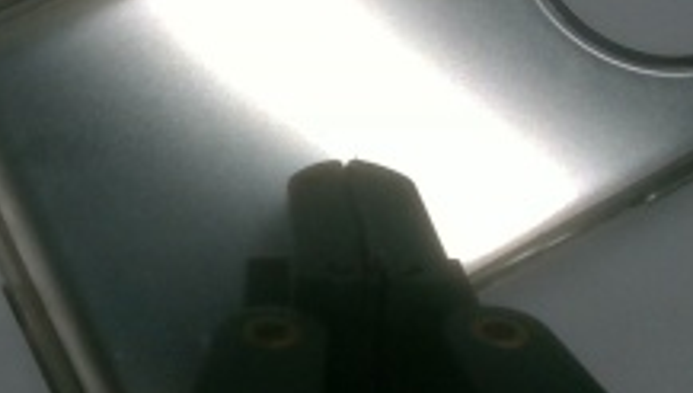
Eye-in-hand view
[INFO] distance from camera to pixel (407, 113) (cm): 12.5
[INFO] nearer item, pixel (301, 196) vs pixel (541, 71): pixel (301, 196)
[INFO] pixel (273, 94) depth value (cm): 12.2
[INFO] camera-to-pixel (343, 52) distance (cm): 12.4
[INFO] pixel (75, 7) depth (from camera) (cm): 11.9
